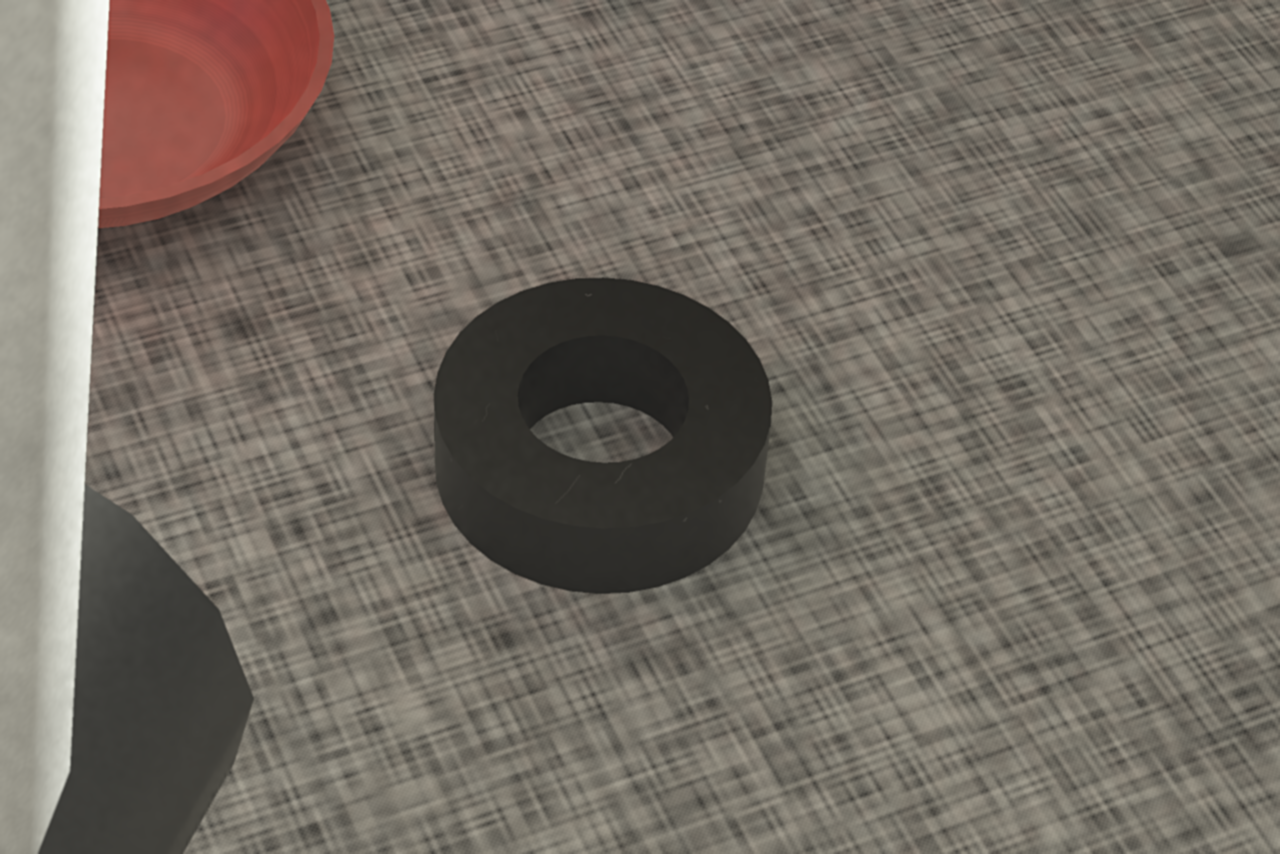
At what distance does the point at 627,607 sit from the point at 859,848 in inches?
2.55

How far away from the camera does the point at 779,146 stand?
58.6 cm

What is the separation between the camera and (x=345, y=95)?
1.936 ft

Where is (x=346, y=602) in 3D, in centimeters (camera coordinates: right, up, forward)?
(-5.4, -3.2, 49.8)

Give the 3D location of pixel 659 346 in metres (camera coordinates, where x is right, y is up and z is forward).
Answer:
(0.004, 0.015, 0.518)

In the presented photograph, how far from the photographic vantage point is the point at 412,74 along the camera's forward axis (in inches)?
23.45

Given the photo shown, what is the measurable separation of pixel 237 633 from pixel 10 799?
19.5cm

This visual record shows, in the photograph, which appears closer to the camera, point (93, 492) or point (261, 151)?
point (93, 492)

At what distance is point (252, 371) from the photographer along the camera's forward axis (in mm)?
535

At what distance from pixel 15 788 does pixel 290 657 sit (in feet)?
0.633

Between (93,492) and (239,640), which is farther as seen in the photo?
(239,640)

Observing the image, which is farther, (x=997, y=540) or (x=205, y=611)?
(x=997, y=540)

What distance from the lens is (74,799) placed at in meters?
0.322

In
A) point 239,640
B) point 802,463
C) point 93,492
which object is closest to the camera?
point 93,492

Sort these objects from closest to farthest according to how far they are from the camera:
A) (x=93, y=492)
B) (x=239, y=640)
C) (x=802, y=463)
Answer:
(x=93, y=492) → (x=239, y=640) → (x=802, y=463)

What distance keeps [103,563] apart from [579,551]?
0.558ft

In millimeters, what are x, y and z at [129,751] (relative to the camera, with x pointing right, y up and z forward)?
(-62, -39, 330)

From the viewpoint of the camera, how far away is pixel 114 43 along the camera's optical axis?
23.29 inches

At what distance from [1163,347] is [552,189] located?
131 millimetres

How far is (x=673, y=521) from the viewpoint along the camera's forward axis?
19.33 inches

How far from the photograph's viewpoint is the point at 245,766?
473mm

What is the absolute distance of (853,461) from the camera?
52.7cm

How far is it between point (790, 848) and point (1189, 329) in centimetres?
15.3
